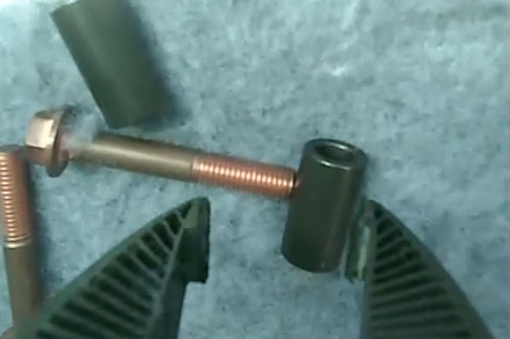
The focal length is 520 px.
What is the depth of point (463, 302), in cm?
9.2
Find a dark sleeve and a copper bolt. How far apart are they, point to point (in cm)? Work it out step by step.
Dark sleeve: pixel (326, 204), depth ≈ 13.8 cm
Copper bolt: pixel (180, 161), depth ≈ 14.7 cm
Offset in the image plane ≈ 4.1 cm
Depth offset = 14.7 - 13.8 = 0.9 cm
Total distance = √(offset in the image plane² + depth offset²) = √(4.1² + 0.9²) = 4.2 cm
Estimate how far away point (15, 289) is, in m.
0.17
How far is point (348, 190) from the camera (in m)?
0.14
